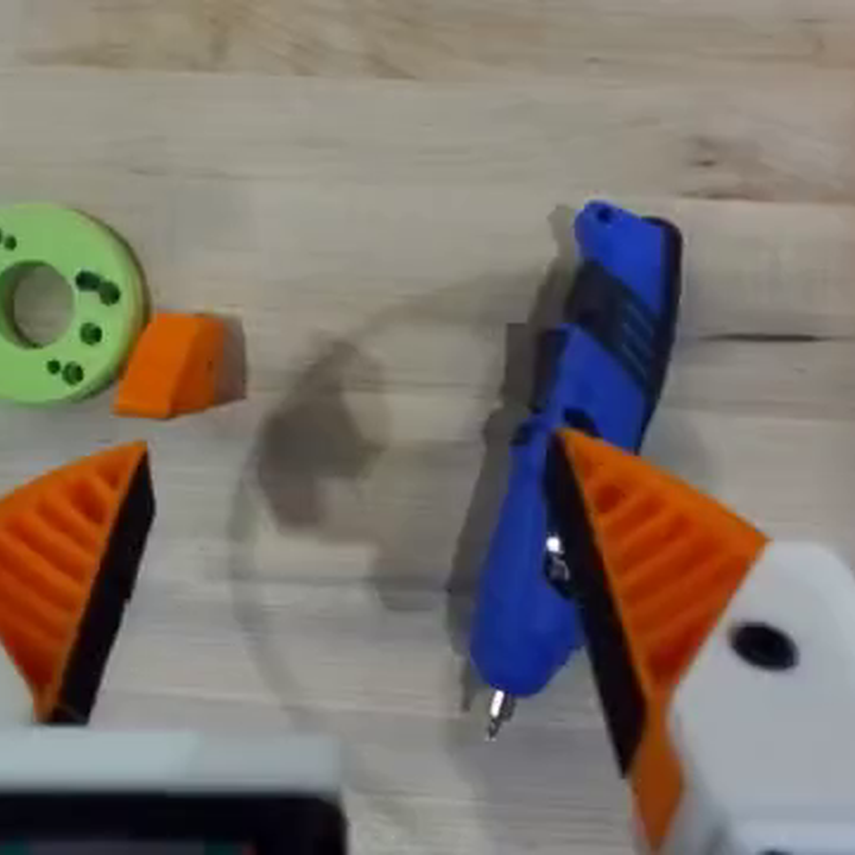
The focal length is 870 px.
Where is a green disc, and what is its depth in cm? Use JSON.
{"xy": [36, 233], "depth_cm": 37.2}
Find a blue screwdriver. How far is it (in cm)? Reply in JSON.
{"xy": [606, 352], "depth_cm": 34.4}
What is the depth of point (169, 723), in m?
0.404
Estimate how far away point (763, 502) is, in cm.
38.0
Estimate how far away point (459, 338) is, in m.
0.384
